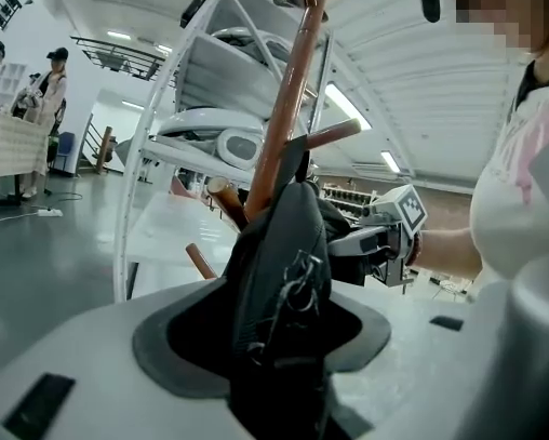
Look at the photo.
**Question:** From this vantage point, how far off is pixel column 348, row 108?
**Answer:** About 2003 mm from the camera.

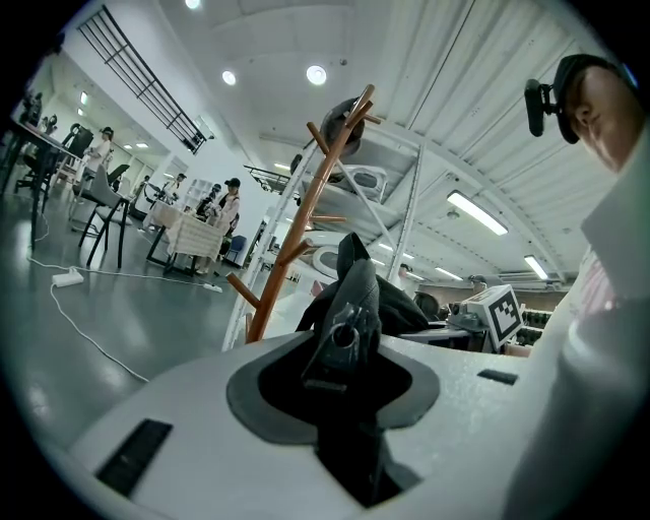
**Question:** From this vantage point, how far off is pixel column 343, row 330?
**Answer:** About 79 mm from the camera.

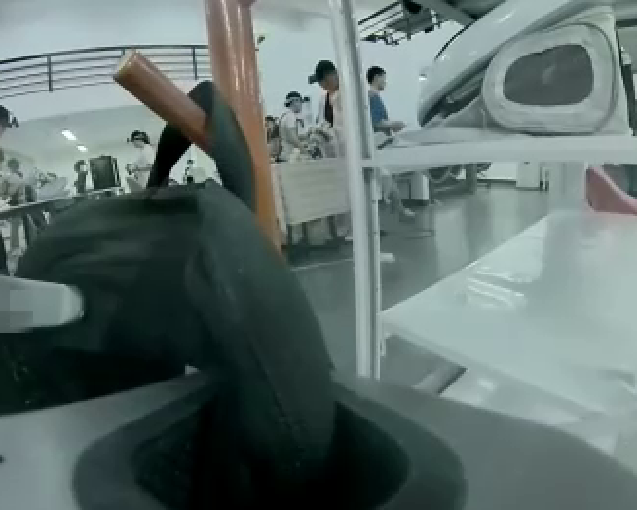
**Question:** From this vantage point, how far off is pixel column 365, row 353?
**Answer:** About 656 mm from the camera.

